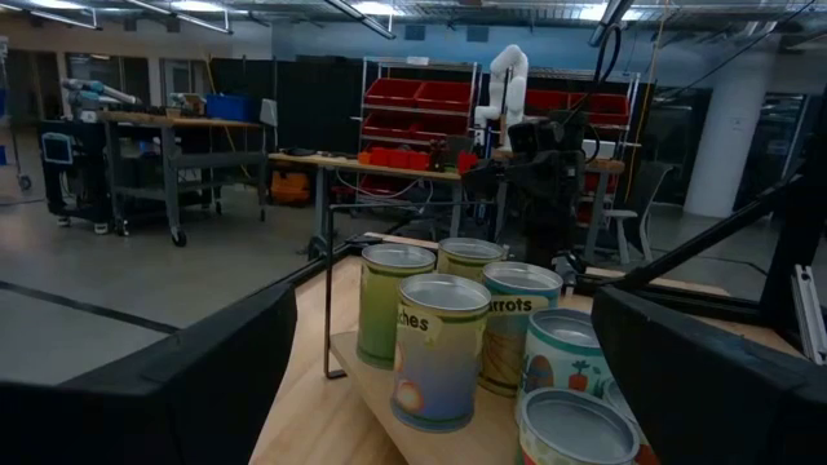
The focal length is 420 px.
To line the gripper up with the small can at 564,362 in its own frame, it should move 8.8 centimeters to the right and 11.8 centimeters down.
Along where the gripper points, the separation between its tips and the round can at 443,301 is 16.4 centimeters.
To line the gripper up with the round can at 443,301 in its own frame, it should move 0.8 centimeters to the right and 8.7 centimeters down.
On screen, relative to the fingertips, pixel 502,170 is higher.
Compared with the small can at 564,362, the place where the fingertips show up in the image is higher.
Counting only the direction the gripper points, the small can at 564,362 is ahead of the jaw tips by 13.7 centimeters.
